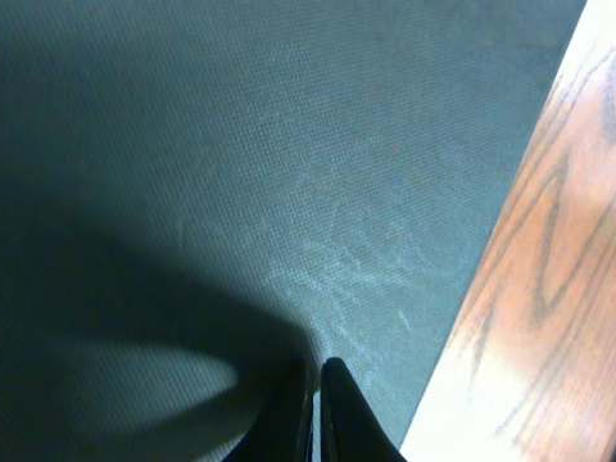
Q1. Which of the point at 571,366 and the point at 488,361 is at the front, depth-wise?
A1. point at 488,361

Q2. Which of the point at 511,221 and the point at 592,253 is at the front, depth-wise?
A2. point at 511,221

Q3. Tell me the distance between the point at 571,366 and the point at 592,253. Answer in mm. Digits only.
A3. 82

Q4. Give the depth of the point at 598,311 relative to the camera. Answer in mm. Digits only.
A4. 301

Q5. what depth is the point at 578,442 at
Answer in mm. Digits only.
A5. 305

